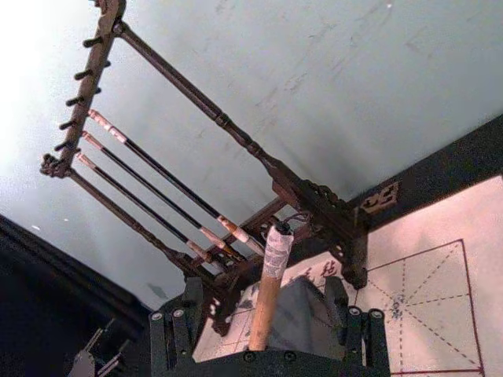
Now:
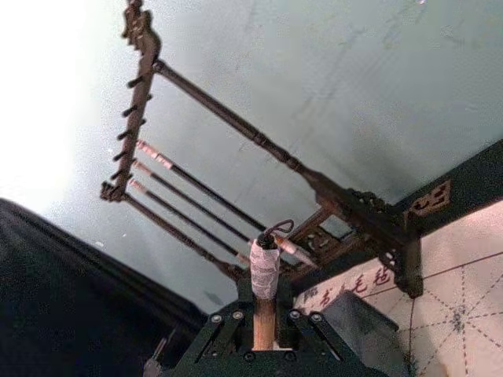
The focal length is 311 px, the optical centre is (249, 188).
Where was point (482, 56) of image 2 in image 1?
[436, 66]
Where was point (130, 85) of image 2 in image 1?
[86, 44]
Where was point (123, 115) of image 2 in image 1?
[75, 78]
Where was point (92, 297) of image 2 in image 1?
[20, 285]
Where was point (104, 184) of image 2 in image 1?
[47, 156]
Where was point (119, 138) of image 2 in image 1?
[68, 104]
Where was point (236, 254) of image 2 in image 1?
[186, 241]
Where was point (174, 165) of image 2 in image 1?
[127, 140]
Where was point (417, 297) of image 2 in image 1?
[361, 288]
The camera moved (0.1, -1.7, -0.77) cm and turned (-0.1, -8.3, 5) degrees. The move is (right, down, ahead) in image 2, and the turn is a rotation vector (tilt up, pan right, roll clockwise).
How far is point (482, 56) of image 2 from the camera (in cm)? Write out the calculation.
Same point in image 1: (436, 66)
Lens distortion: small
With the camera's turn undone = (436, 66) rotated by (0.1, 8.3, -5) degrees = (491, 33)
Parallax in y = 33 - 56 = -23 px
Pixels from centre = 33 - 188 = -155 px
Depth = (focal length * move down - pixels from centre * move ahead) / parallax = (311 * (-1.7) - (-155) * (-0.77)) / (-23) = (-528.7 - 119.35) / (-23) = -648.05 / (-23) = 28.2 cm
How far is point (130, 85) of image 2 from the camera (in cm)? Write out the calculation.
Same point in image 1: (86, 44)
Lens distortion: small
With the camera's turn undone = (86, 44) rotated by (0.1, 8.3, -5) degrees = (129, 64)
Parallax in y = 64 - 85 = -21 px
Pixels from centre = 64 - 188 = -124 px
Depth = (focal length * move down - pixels from centre * move ahead) / parallax = (311 * (-1.7) - (-124) * (-0.77)) / (-21) = (-528.7 - 95.48) / (-21) = -624.18 / (-21) = 29.7 cm
